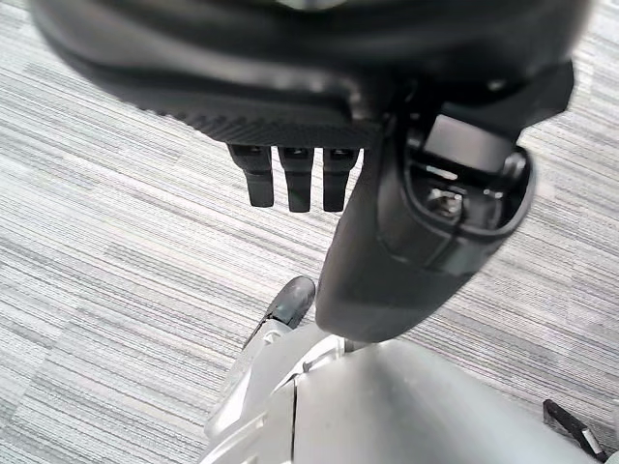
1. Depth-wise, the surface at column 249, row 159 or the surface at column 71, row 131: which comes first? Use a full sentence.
Of the surface at column 249, row 159 and the surface at column 71, row 131, the one in front from the camera's view is the surface at column 249, row 159.
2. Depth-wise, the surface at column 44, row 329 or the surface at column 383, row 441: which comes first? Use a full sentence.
Of the surface at column 44, row 329 and the surface at column 383, row 441, the one in front from the camera's view is the surface at column 383, row 441.
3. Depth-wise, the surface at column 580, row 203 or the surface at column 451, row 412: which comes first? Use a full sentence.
Of the surface at column 580, row 203 and the surface at column 451, row 412, the one in front from the camera's view is the surface at column 451, row 412.
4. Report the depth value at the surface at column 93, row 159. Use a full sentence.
The range from the camera to the surface at column 93, row 159 is 60.3 centimetres.
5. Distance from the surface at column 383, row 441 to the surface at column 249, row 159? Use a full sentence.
In the real scene, the surface at column 249, row 159 and the surface at column 383, row 441 are separated by 11.2 centimetres, point to point.
